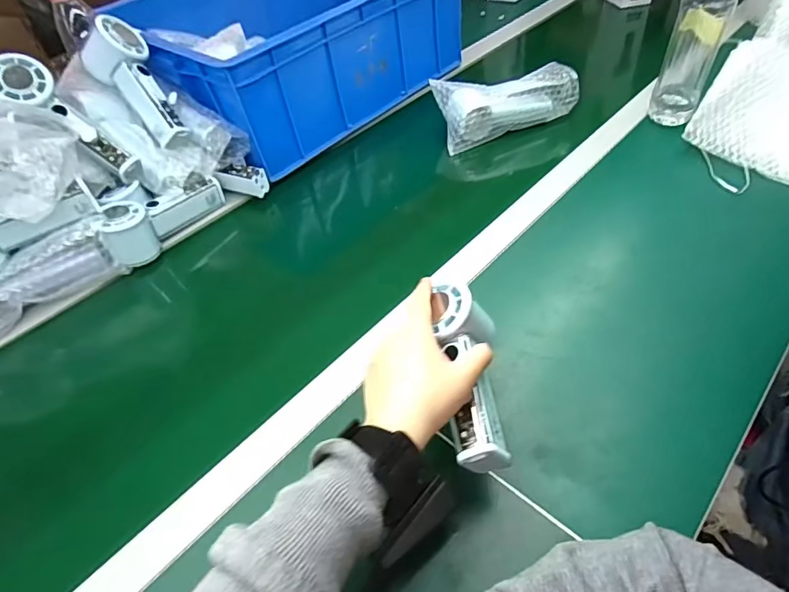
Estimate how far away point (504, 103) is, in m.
0.682
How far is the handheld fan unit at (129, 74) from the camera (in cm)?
57.7
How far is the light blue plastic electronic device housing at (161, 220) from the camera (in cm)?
58.3
